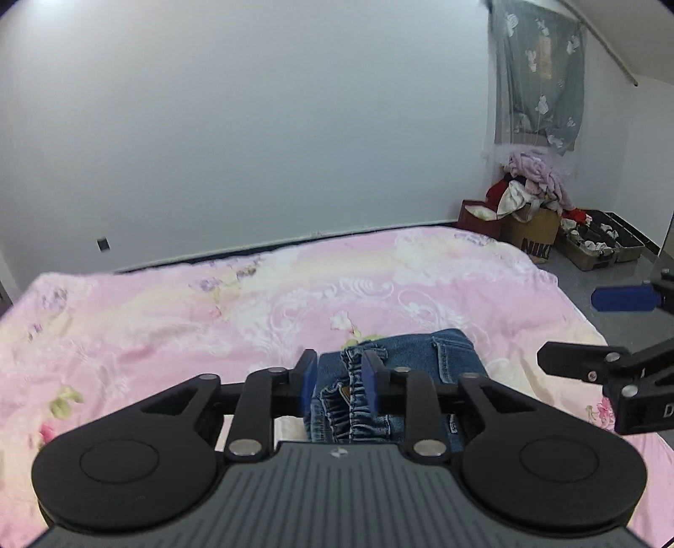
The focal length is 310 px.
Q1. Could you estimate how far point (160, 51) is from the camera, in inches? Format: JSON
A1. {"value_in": 43.1}

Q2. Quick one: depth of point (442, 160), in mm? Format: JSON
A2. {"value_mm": 1731}

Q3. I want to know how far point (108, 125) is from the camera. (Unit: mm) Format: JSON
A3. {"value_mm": 1242}

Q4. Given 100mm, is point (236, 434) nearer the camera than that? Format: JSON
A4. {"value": true}

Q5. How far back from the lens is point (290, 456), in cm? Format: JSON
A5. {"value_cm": 5.7}

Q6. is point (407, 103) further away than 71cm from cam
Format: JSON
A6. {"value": true}

